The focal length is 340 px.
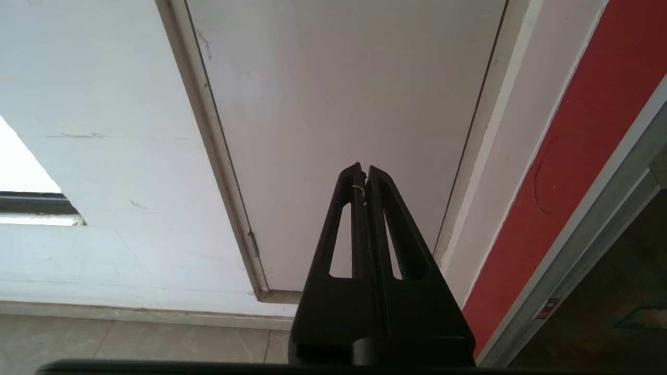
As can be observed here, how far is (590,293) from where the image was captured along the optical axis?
0.640 metres

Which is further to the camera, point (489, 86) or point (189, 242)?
point (189, 242)

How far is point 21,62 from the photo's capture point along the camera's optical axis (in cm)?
60.3

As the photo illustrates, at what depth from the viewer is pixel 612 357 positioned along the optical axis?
81.6 cm

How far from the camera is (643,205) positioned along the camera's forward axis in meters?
0.478

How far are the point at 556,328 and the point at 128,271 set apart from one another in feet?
3.849

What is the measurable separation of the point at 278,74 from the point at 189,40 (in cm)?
16.0

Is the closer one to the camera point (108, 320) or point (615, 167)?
point (615, 167)

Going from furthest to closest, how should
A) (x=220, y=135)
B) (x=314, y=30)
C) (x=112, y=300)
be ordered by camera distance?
(x=112, y=300), (x=220, y=135), (x=314, y=30)

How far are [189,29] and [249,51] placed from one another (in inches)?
4.08

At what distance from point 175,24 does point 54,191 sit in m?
0.684

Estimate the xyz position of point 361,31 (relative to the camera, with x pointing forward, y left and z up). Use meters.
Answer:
(0.557, -0.047, 0.263)

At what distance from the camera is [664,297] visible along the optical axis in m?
0.631

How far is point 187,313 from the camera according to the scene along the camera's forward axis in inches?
47.45

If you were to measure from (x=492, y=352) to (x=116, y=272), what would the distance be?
1.114m

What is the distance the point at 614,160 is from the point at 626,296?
0.360m

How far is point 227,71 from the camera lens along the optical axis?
0.617 metres

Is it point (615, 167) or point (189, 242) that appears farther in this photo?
point (189, 242)

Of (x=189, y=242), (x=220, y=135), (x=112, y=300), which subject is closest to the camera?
(x=220, y=135)

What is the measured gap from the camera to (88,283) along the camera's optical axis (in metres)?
1.121

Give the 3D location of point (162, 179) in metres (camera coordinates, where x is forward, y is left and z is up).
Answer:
(0.769, 0.390, 0.025)

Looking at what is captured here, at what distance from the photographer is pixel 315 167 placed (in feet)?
2.473

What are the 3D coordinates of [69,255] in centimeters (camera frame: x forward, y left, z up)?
(101.6, 80.1, -20.0)
